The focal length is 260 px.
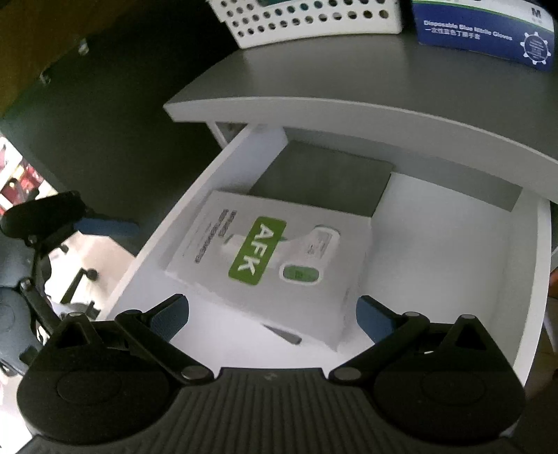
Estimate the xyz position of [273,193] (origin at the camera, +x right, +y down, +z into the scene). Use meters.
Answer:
(0.003, -0.048, 0.299)

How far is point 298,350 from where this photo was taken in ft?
0.68

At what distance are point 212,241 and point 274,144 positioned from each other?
16.5 cm

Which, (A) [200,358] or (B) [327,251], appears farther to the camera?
(A) [200,358]

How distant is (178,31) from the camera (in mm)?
338

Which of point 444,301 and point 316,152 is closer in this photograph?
point 444,301

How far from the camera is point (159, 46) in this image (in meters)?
0.33

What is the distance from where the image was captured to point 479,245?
188 mm

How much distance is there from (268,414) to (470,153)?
13.6cm

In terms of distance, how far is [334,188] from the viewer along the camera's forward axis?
27.2 centimetres

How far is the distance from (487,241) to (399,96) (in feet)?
0.58

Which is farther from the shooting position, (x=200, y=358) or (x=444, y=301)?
(x=200, y=358)

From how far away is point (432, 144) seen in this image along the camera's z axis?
0.11m

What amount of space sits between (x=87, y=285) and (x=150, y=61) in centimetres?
118.8

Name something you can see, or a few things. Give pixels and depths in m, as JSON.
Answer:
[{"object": "dark wall", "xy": [115, 91], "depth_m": 0.304}]

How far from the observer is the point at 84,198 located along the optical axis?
32.2cm

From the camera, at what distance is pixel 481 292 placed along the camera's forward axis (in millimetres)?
168

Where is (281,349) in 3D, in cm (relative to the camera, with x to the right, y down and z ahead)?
(0.9, 9.9, 21.2)
